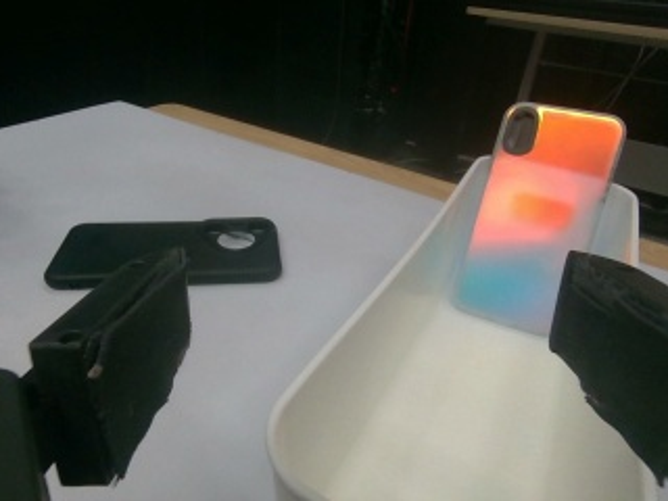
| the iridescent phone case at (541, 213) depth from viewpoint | 299 millimetres |
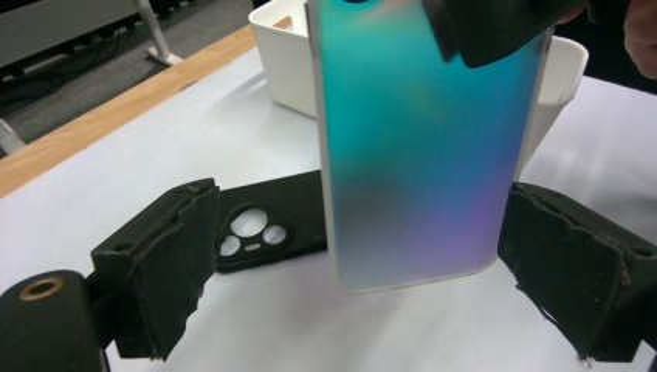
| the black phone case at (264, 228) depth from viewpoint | 259 millimetres |
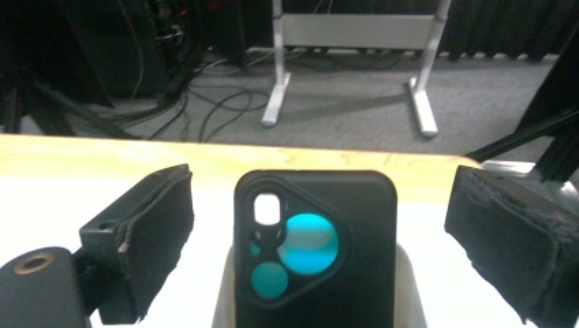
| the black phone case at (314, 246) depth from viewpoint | 135 millimetres |
